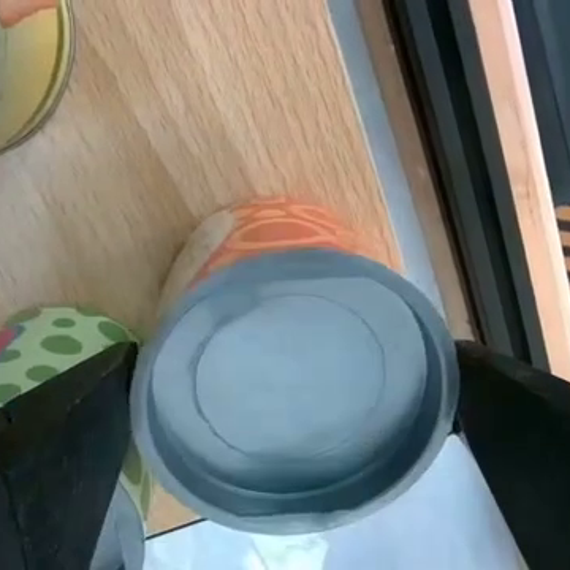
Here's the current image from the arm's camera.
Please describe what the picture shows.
The picture shows a black two-fingered gripper around a round, grey-ended container above a light wooden surface, with a green-spotted container and part of a yellowish round item to the left.
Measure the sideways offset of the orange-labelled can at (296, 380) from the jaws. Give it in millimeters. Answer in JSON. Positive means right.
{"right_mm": -2}
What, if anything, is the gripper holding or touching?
The gripper is holding a round container with a grey end and an orange-patterned side.
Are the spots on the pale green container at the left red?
No, the spots are green.
